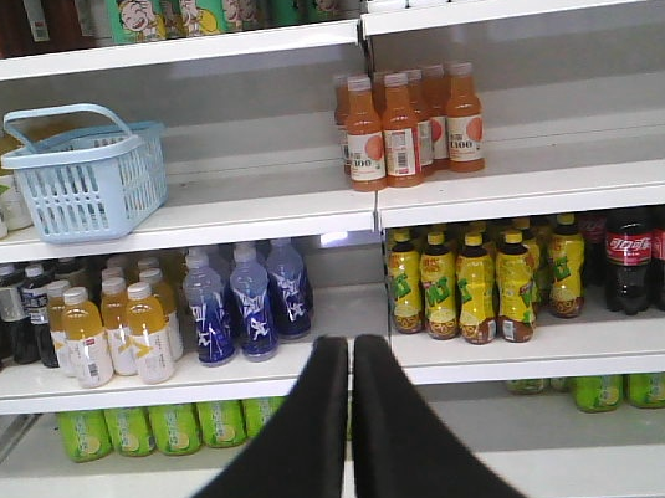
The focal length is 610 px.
Give the depth of the spot at pixel <661, 191> relative to the camera.
[1] 0.92 metres [2] 0.49 metres
Answer: [1] 0.92 metres
Let me know the depth of the spot at pixel <664, 92>.
[1] 0.27 metres [2] 0.57 metres [3] 1.20 metres
Answer: [3] 1.20 metres
checking depth order, the spot at pixel <435, 36> or the spot at pixel <431, 463> nearer the camera?
[1] the spot at pixel <435, 36> [2] the spot at pixel <431, 463>
Answer: [2] the spot at pixel <431, 463>
Could you estimate how far the spot at pixel <528, 400> is from the camera?
[1] 0.62 metres [2] 2.89 metres [3] 6.22 metres [4] 1.34 metres
Answer: [4] 1.34 metres
Judging from the image, how far is the spot at pixel <373, 244> from the spot at pixel <435, 36>?
[1] 0.24 metres [2] 0.46 metres [3] 0.12 metres
Answer: [2] 0.46 metres
The spot at pixel <373, 244> is how far from the camera?
[1] 1.38 metres [2] 2.14 metres [3] 0.89 metres
Answer: [1] 1.38 metres
Estimate depth: the spot at pixel <255, 87>.
[1] 1.27 metres [2] 0.69 metres
Answer: [1] 1.27 metres
